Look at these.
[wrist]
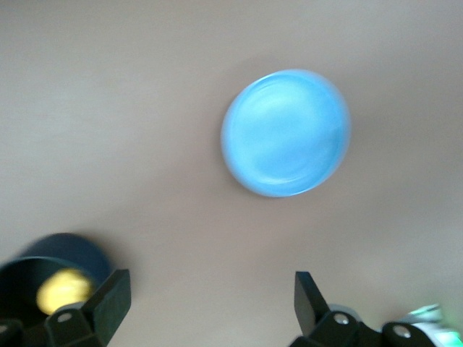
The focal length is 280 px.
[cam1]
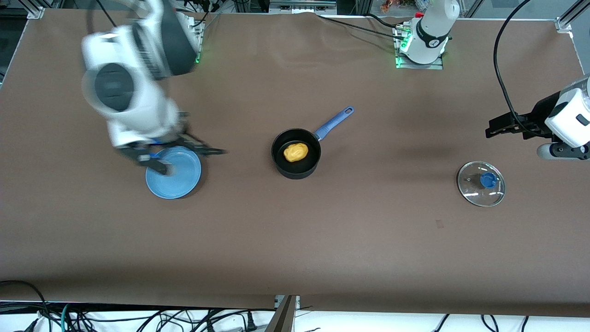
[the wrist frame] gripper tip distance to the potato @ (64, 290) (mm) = 380
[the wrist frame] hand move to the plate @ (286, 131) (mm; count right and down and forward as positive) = [101, -95, 310]
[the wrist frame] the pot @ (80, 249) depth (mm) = 443
